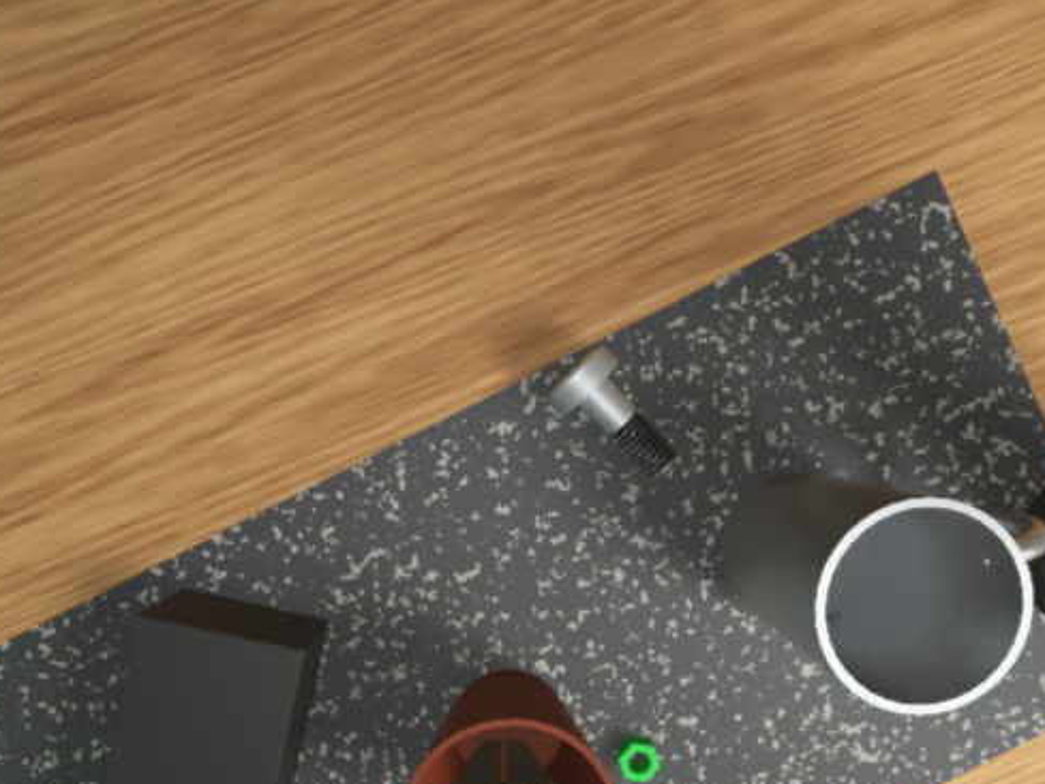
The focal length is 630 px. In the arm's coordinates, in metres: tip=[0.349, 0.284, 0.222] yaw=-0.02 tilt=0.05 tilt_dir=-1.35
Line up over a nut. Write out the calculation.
Nut: pixel (637, 767)
Where the gripper would land: (501, 555)
Offset right in the image ≈ 0.074 m
Offset up in the image ≈ -0.114 m
Image right, in the arm's axes = (cos(yaw), sin(yaw)) = (cos(-0.02), sin(-0.02)) = (1.000, -0.020)
Image up, in the arm's axes = (-sin(yaw), cos(yaw)) = (0.020, 1.000)
Move = offset right * image right + offset up * image up = 0.074 * (1.000, -0.020) + (-0.114) * (0.020, 1.000) = (0.072, -0.115) m
Goal = tip + move = (0.349, 0.284) + (0.072, -0.115) = (0.421, 0.169) m
Length of the move = sqrt(0.072^2 + (-0.115)^2) = 0.136 m
Already lined up (within 0.02 m)? 0.136 >= 0.02, so no
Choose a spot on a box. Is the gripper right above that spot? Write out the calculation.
Box: pixel (200, 774)
Where the gripper would land: (501, 555)
Offset right in the image ≈ -0.137 m
Offset up in the image ≈ -0.093 m
Image right, in the arm's axes = (cos(yaw), sin(yaw)) = (cos(-0.02), sin(-0.02)) = (1.000, -0.020)
Image up, in the arm's axes = (-sin(yaw), cos(yaw)) = (0.020, 1.000)
Move = offset right * image right + offset up * image up = -0.137 * (1.000, -0.020) + (-0.093) * (0.020, 1.000) = (-0.139, -0.090) m
Goal = tip + move = (0.349, 0.284) + (-0.139, -0.090) = (0.210, 0.194) m
Length of the move = sqrt((-0.139)^2 + (-0.090)^2) = 0.166 m
Lined up (within 0.02 m)? 0.166 >= 0.02, so no
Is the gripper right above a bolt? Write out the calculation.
Bolt: pixel (611, 410)
Where the gripper would land: (501, 555)
Offset right in the image ≈ 0.051 m
Offset up in the image ≈ 0.076 m
Image right, in the arm's axes = (cos(yaw), sin(yaw)) = (cos(-0.02), sin(-0.02)) = (1.000, -0.020)
Image up, in the arm's axes = (-sin(yaw), cos(yaw)) = (0.020, 1.000)
Move = offset right * image right + offset up * image up = 0.051 * (1.000, -0.020) + 0.076 * (0.020, 1.000) = (0.053, 0.075) m
Goal = tip + move = (0.349, 0.284) + (0.053, 0.075) = (0.402, 0.359) m
Length of the move = sqrt(0.053^2 + 0.075^2) = 0.092 m
Lined up (within 0.02 m)? 0.092 >= 0.02, so no
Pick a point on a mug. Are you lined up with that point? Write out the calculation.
Mug: pixel (891, 590)
Where the gripper would land: (501, 555)
Offset right in the image ≈ 0.193 m
Offset up in the image ≈ -0.010 m
Image right, in the arm's axes = (cos(yaw), sin(yaw)) = (cos(-0.02), sin(-0.02)) = (1.000, -0.020)
Image up, in the arm's axes = (-sin(yaw), cos(yaw)) = (0.020, 1.000)
Move = offset right * image right + offset up * image up = 0.193 * (1.000, -0.020) + (-0.010) * (0.020, 1.000) = (0.193, -0.014) m
Goal = tip + move = (0.349, 0.284) + (0.193, -0.014) = (0.542, 0.270) m
Length of the move = sqrt(0.193^2 + (-0.014)^2) = 0.194 m
Lined up (within 0.02 m)? 0.194 >= 0.02, so no
